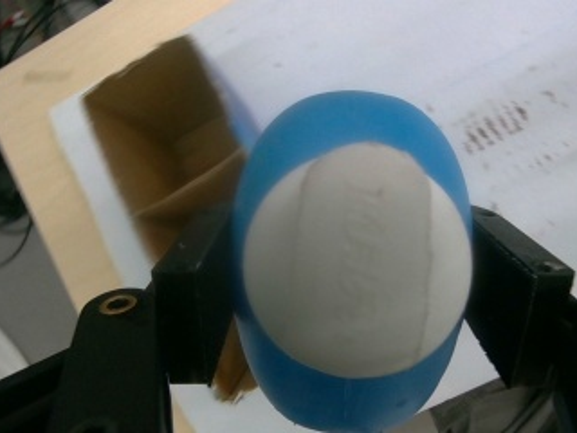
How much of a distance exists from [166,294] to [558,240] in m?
0.442

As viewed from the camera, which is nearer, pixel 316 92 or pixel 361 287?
pixel 361 287

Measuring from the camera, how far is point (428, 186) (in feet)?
0.236

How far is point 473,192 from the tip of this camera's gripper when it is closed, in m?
0.348

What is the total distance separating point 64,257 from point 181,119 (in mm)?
245

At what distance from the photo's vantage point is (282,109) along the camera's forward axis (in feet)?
1.450

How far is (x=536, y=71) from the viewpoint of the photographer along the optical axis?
1.308 feet

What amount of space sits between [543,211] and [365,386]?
407 mm

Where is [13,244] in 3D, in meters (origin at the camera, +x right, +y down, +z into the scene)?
(-0.887, 0.090, 1.295)

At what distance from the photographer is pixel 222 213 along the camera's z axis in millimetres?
98

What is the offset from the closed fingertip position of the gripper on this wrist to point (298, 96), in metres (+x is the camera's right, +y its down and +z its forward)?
(-0.003, -0.142, 0.326)

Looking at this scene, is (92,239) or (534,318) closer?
(534,318)

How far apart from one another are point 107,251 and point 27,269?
3.325 ft

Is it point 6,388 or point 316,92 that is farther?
point 316,92

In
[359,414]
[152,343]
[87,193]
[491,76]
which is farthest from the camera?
[87,193]

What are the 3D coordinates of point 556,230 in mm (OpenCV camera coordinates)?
(280, 14, 395)

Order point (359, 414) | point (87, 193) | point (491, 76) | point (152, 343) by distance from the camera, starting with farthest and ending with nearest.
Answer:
point (87, 193), point (491, 76), point (359, 414), point (152, 343)

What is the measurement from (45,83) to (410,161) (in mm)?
567

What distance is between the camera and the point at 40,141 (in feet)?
1.668

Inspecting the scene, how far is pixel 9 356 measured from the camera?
126.0 cm

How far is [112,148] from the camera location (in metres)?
0.316

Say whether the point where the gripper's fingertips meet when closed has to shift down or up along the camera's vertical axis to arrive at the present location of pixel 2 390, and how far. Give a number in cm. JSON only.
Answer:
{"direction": "down", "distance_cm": 2.1}

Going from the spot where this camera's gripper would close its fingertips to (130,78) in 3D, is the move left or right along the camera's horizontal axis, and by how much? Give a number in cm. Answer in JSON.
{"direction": "left", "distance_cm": 14.6}

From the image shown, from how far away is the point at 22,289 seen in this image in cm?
129.0

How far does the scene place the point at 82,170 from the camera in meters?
0.491

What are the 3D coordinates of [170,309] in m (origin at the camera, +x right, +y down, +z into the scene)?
(-0.022, 0.018, 0.075)
